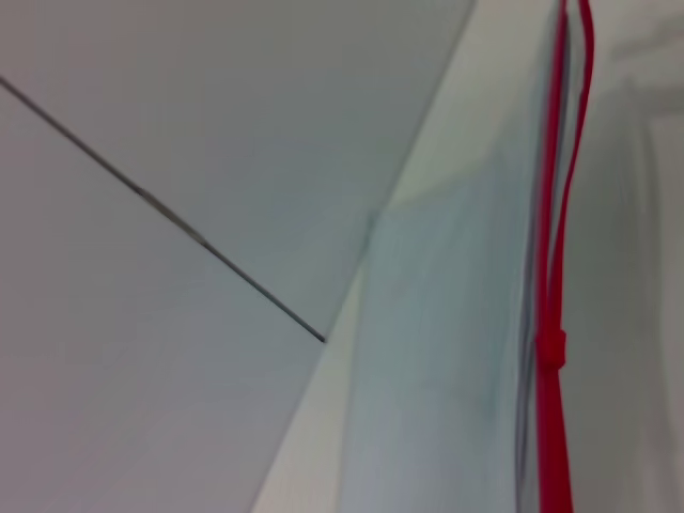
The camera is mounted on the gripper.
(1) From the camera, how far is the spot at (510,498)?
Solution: 0.30m
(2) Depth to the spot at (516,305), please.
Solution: 0.36m
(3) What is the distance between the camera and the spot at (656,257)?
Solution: 0.32m
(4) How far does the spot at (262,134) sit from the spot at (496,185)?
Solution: 0.15m
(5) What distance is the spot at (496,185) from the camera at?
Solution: 0.42m
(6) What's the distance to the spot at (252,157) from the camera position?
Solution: 0.38m
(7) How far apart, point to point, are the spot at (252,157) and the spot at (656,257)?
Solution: 0.22m
